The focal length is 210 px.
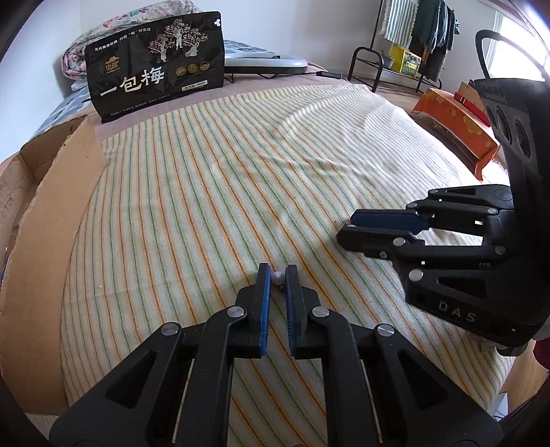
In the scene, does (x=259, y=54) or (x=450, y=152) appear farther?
(x=259, y=54)

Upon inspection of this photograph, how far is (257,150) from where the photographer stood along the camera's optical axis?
0.20m

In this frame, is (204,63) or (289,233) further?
(204,63)

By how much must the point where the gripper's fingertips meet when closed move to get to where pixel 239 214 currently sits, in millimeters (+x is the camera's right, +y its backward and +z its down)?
(-25, -18, -36)

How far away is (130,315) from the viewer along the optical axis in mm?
94

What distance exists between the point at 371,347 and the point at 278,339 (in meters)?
0.05

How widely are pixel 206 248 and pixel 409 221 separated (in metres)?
0.14

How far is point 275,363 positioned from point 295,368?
0.036ft

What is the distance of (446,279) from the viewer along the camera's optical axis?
6.8 cm

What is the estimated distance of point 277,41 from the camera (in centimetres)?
127.6

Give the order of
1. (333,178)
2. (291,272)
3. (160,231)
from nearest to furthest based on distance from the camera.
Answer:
(291,272) → (160,231) → (333,178)

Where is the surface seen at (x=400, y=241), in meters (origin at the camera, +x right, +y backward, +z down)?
(0.069, -0.103, 0.014)

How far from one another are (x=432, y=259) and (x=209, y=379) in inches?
4.16

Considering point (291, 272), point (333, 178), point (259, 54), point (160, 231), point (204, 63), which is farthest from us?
point (259, 54)

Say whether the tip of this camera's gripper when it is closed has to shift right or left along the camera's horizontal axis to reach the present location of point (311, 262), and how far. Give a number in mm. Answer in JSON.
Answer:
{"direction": "right", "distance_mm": 23}

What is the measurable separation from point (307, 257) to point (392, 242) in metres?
0.05

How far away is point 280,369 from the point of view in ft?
0.29

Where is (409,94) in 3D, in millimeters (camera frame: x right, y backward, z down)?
(1567, -1813, -1440)

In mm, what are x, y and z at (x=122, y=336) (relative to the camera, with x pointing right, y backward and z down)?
(-91, -85, 71)

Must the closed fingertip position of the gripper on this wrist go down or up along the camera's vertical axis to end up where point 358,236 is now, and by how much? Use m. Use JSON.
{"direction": "up", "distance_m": 0.022}

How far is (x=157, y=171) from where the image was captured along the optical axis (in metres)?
0.17

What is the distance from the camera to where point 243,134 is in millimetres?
209

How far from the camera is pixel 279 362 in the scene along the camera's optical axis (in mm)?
93

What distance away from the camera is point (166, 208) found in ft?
0.47

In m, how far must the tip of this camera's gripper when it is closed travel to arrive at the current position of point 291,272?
0.02

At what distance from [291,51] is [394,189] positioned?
1.83 meters

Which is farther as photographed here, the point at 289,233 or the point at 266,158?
the point at 266,158
